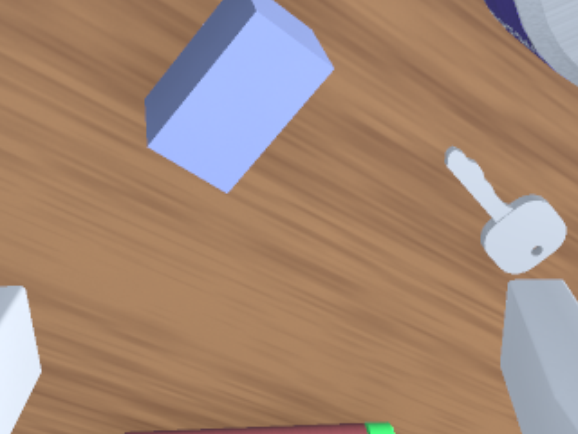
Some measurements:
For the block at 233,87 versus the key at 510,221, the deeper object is the key.
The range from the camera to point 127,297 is twenty-three centimetres.
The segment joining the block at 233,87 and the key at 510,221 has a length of eleven centimetres.
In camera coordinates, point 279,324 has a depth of twenty-five centimetres.
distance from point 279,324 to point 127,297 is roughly five centimetres
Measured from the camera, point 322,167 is twenty-two centimetres away.
